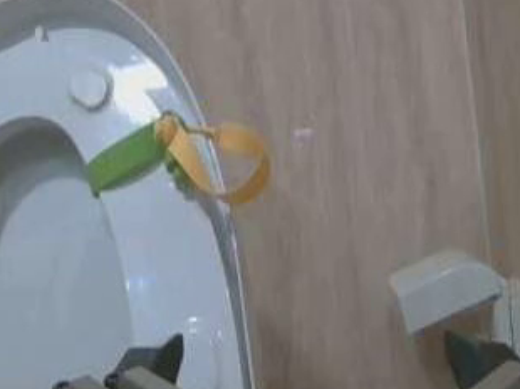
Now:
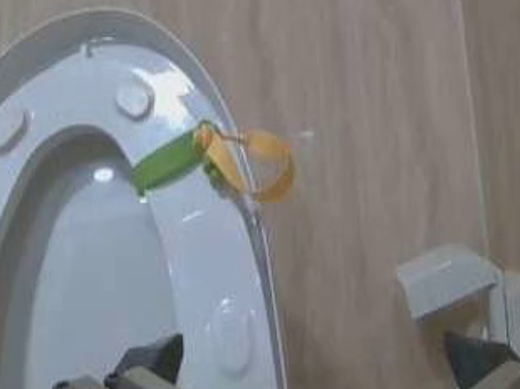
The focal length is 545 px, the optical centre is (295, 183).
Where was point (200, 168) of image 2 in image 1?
[162, 166]
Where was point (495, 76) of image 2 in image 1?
[499, 65]
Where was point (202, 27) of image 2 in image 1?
[180, 13]
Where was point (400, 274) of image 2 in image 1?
[394, 282]
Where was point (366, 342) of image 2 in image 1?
[358, 356]
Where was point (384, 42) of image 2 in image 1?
[378, 29]
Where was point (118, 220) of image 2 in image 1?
[72, 225]
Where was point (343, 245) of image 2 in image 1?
[332, 250]
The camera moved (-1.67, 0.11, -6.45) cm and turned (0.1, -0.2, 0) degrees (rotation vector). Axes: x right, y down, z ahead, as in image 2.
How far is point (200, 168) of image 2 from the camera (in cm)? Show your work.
Match in image 1: (162, 166)
Lens distortion: small
Corrected for the turn = (162, 166) rotated by (-0.1, 0.2, 0) degrees = (164, 167)
Shift in x = 164 - 200 = -36 px
Pixels from centre = 164 - 295 = -131 px
Depth = (focal length * move right - pixels from centre * move ahead) / shift = (545 * (-1.67) - (-131) * (-6.45)) / (-36) = (-910.15 - 844.95) / (-36) = -1755.1 / (-36) = 48.8 cm
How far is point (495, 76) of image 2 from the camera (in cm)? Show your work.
Match in image 1: (499, 65)
Lens distortion: small, but non-square pixels can throw off triangulation
Depth ~ 70.7 cm
